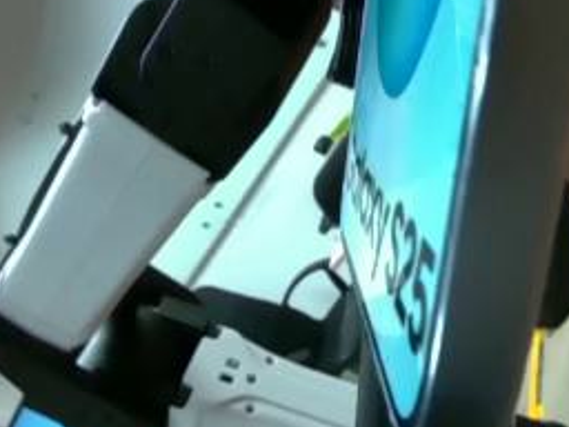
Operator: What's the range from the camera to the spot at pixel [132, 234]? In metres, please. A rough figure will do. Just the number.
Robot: 0.32
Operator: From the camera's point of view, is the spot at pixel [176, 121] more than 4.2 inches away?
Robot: Yes.
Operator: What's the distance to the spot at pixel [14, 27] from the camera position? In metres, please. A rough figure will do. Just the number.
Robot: 3.09
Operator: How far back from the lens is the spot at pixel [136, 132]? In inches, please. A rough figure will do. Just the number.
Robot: 11
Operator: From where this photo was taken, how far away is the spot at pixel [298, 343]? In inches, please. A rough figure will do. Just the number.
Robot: 112
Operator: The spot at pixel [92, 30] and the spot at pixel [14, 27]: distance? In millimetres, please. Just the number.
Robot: 323
